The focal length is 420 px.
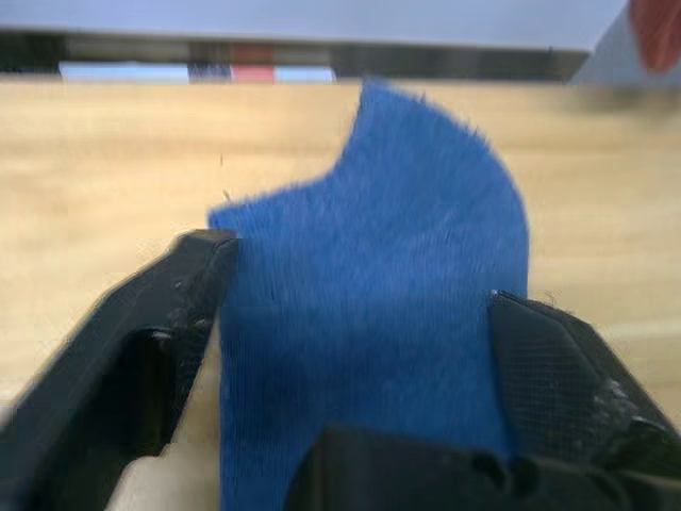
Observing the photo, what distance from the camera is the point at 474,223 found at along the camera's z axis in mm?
117

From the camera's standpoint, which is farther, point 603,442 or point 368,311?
point 368,311

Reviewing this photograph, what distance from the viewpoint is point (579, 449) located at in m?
0.07

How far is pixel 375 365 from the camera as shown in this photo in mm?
100

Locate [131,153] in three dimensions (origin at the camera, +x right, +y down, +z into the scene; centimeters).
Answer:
(-6.3, -3.1, 12.8)

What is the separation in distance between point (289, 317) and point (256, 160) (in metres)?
0.05

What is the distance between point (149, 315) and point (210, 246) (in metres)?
0.02

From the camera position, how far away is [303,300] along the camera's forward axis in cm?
10.1

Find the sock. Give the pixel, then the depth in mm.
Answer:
[374, 267], 108 mm

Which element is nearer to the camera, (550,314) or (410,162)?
(550,314)

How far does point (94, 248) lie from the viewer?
0.372 feet

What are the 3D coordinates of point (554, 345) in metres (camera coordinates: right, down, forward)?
(0.041, 0.017, 0.079)

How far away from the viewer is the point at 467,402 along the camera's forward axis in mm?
96

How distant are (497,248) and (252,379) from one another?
0.240 ft

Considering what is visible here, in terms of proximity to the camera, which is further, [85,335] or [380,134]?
[380,134]

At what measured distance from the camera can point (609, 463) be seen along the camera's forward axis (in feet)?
0.21

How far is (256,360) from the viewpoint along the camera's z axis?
96 mm
